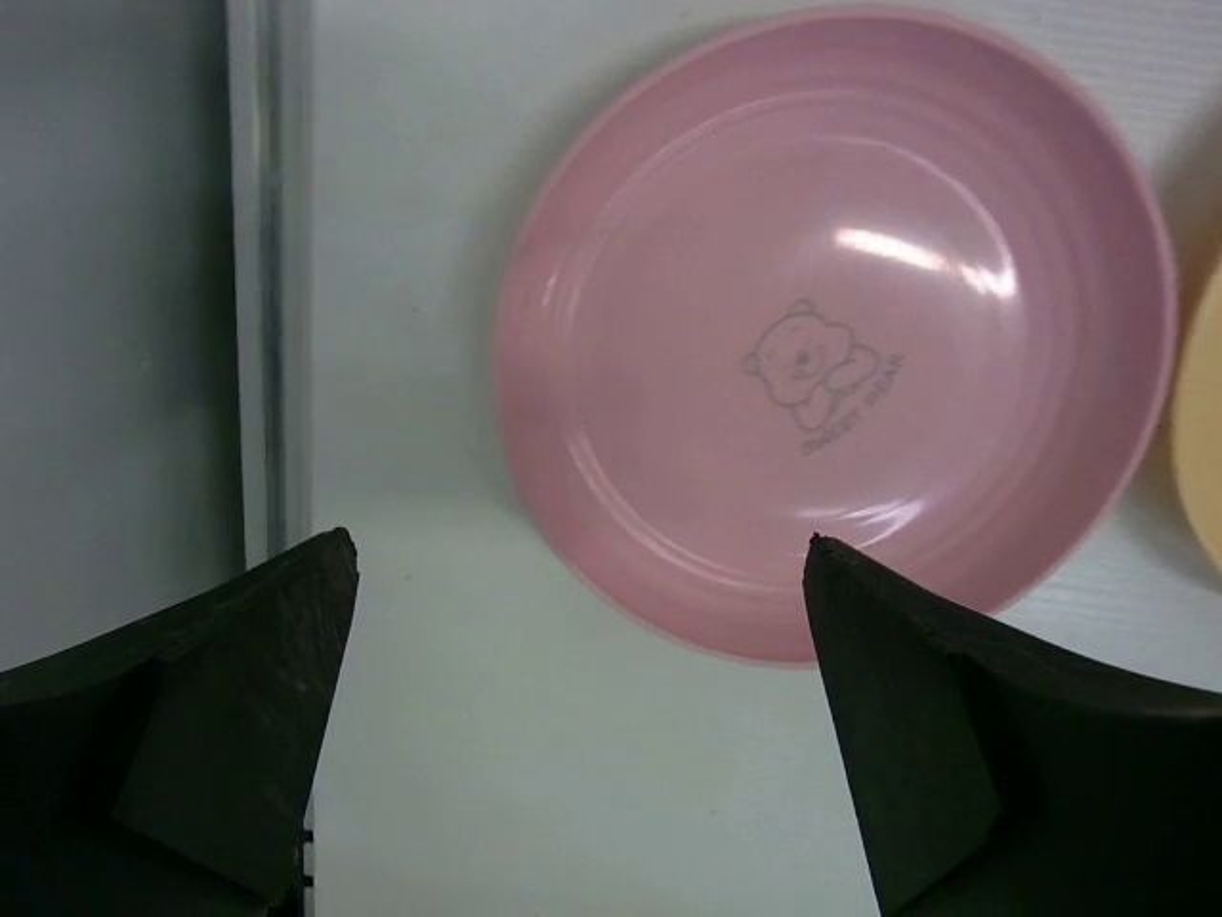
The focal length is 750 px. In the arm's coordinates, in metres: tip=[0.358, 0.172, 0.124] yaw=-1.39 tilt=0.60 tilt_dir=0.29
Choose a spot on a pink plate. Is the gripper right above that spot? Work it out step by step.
Pink plate: at (842, 287)
Going straight down, the gripper lands at: (619, 428)
Gap right in the picture ≈ 0.070 m
Gap up in the picture ≈ 0.045 m
Picture right, in the arm's axes = (cos(yaw), sin(yaw)) = (cos(-1.39), sin(-1.39)) = (0.180, -0.984)
Picture up, in the arm's axes = (-sin(yaw), cos(yaw)) = (0.984, 0.180)
Move = gap right × picture right + gap up × picture up = 0.070 × (0.180, -0.984) + 0.045 × (0.984, 0.180) = (0.057, -0.061) m
Target = tip + move = (0.358, 0.172) + (0.057, -0.061) = (0.415, 0.111) m
Length of the move = √(0.057² + (-0.061)²) = 0.083 m
Lined up (within 0.02 m)? 0.083 ≥ 0.02, so no
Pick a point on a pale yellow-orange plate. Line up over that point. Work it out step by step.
Pale yellow-orange plate: at (1190, 472)
Going straight down, the gripper lands at: (619, 428)
Gap right in the picture ≈ 0.181 m
Gap up in the picture ≈ -0.011 m
Picture right, in the arm's axes = (cos(yaw), sin(yaw)) = (cos(-1.39), sin(-1.39)) = (0.180, -0.984)
Picture up, in the arm's axes = (-sin(yaw), cos(yaw)) = (0.984, 0.180)
Move = gap right × picture right + gap up × picture up = 0.181 × (0.180, -0.984) + (-0.011) × (0.984, 0.180) = (0.022, -0.180) m
Target = tip + move = (0.358, 0.172) + (0.022, -0.180) = (0.380, -0.008) m
Length of the move = √(0.022² + (-0.180)²) = 0.181 m
Lined up before the move (within 0.02 m)? 0.181 ≥ 0.02, so no
